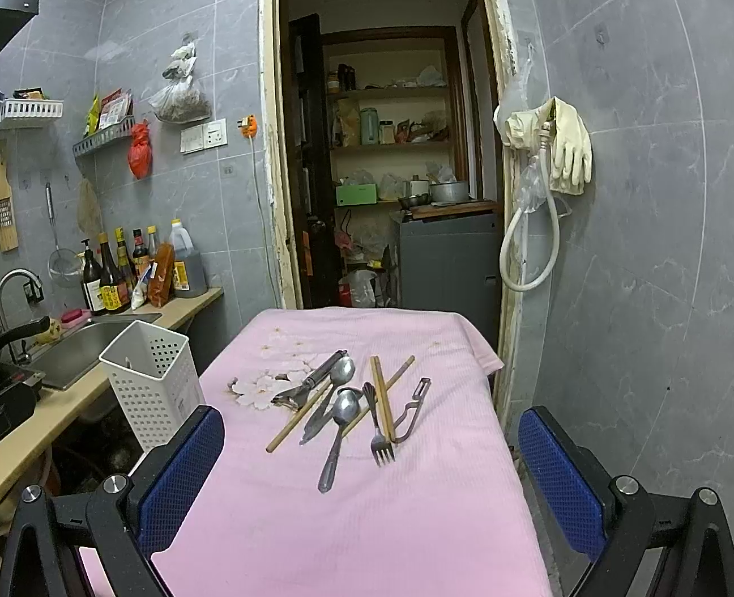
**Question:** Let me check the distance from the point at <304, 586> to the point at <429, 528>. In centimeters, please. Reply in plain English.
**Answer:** The distance is about 13.0 centimetres.

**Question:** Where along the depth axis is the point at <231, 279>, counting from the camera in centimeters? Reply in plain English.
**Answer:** Depth: 107.6 centimetres.

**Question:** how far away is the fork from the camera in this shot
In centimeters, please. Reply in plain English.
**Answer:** Somewhere near 40.5 centimetres.

